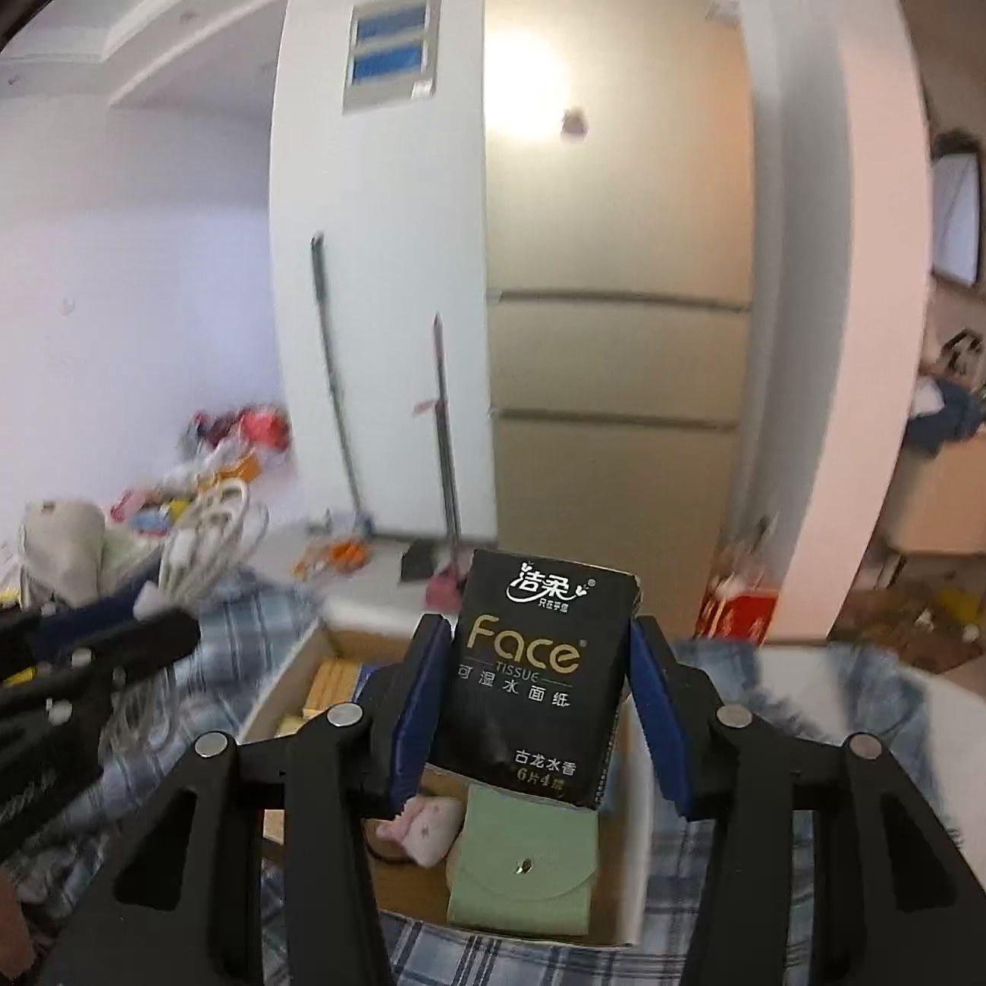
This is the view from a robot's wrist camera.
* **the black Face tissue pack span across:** 4.2 cm
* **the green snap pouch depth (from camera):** 18.5 cm
